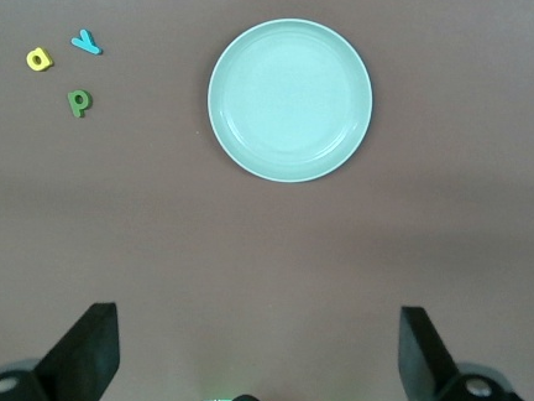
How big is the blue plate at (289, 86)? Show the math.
Actual size ≈ 19.9 cm
Edges: (208, 100), (371, 100)
Apparent size = 371 - 208 = 163 px
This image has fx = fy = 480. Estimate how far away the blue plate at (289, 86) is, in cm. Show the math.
Depth = focal length · actual size / apparent size = 480 · 19.9 / 163 = 58.6 cm
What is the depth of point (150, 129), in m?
0.611
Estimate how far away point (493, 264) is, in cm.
64.7
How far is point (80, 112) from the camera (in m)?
0.603
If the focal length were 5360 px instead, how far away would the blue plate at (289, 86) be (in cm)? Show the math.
Depth = focal length · actual size / apparent size = 5360 · 19.9 / 163 = 654.4 cm
